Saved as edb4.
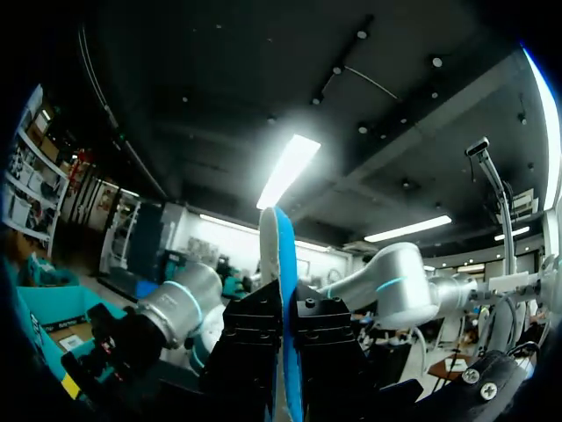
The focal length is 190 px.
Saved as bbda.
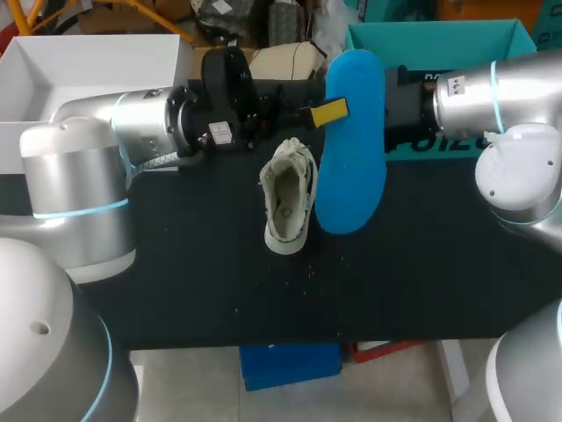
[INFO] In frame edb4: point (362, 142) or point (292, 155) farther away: point (362, 142)
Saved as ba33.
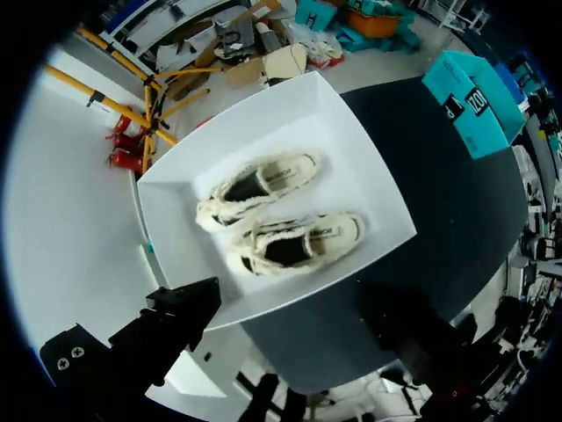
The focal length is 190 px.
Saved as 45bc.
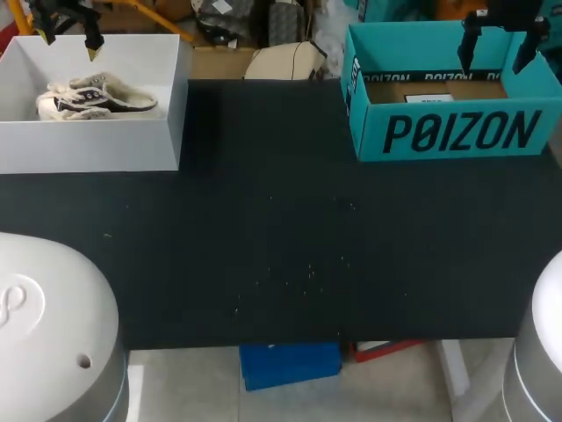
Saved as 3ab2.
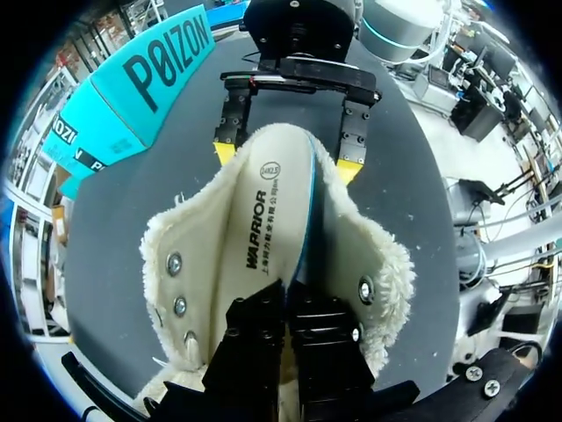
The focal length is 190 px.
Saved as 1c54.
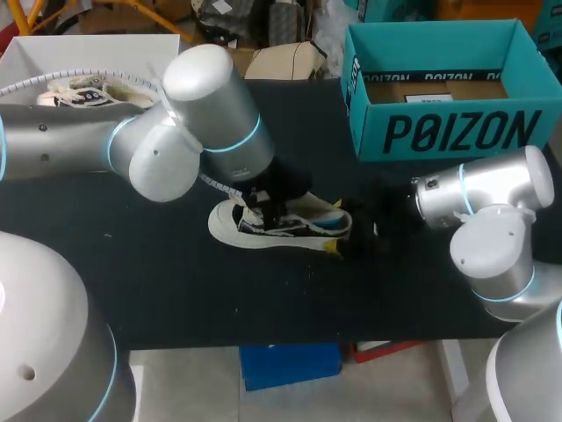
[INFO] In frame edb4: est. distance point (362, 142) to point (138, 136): 4.38 meters
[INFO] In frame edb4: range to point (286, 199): 4.17 meters
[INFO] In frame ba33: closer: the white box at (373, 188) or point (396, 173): the white box at (373, 188)
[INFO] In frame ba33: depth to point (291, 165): 0.35 meters
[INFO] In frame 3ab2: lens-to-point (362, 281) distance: 0.07 meters
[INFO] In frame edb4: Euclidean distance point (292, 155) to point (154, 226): 1.67 meters
